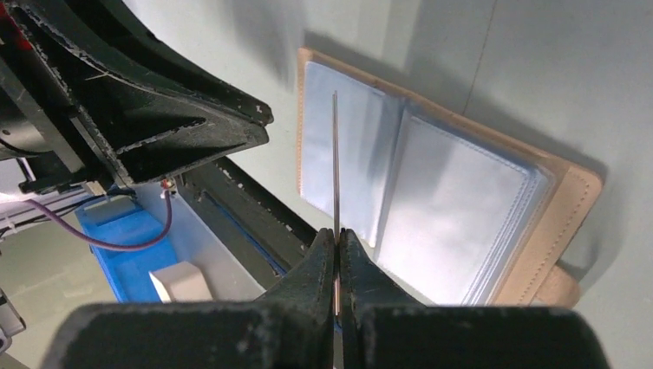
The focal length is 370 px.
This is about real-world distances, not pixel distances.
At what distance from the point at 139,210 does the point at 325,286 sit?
81.7cm

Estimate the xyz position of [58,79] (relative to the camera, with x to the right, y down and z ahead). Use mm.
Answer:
(-123, -49, 176)

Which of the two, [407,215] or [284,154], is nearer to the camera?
[407,215]

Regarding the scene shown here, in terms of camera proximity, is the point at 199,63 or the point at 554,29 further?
the point at 199,63

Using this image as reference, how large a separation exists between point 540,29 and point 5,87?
223 millimetres

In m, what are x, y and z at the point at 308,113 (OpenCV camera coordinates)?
(-0.010, -0.041, 0.218)

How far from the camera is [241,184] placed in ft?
1.166

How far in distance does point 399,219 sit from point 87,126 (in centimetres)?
16.3

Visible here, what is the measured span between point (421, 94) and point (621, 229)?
3.54 inches

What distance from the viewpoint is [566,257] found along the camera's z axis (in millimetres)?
137

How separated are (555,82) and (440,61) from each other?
0.045 meters

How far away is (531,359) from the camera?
30mm

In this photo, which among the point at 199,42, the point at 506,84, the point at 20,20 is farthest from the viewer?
the point at 199,42

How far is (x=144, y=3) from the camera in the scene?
0.378 meters

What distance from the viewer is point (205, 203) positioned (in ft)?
1.468

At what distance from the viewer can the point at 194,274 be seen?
0.591 meters

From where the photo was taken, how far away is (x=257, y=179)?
0.326 m

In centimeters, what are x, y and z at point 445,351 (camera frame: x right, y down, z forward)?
(1.0, 1.4, 3.1)

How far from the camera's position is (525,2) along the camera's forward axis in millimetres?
119

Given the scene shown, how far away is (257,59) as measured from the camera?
255 millimetres

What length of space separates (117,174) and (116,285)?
553 mm

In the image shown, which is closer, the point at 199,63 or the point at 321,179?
the point at 321,179

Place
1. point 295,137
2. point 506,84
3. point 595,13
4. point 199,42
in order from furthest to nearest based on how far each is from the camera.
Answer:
point 199,42
point 295,137
point 506,84
point 595,13
